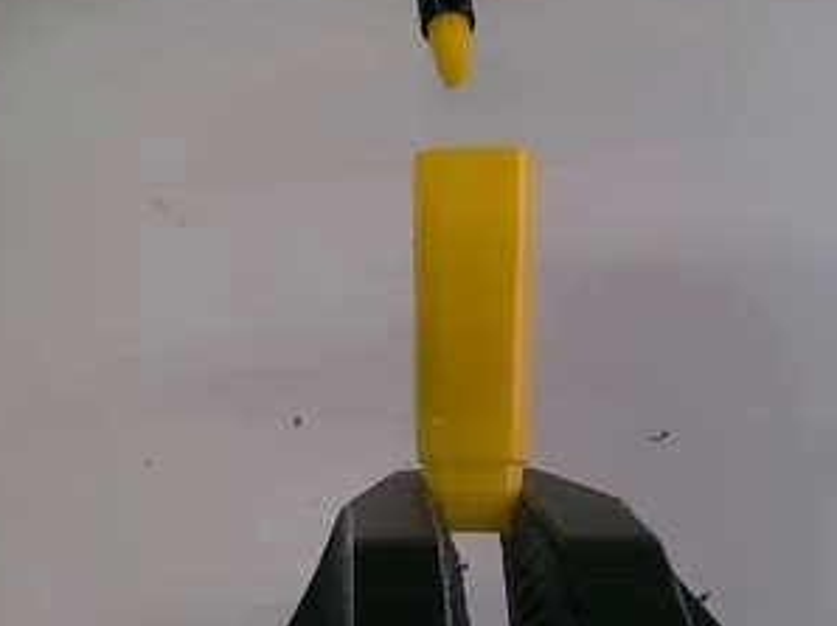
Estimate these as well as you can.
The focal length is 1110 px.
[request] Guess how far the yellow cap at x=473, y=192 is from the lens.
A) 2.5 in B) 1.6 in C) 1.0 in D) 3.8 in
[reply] D
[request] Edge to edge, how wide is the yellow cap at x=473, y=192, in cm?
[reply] 1.0 cm
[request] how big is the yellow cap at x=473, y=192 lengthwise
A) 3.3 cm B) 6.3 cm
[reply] A
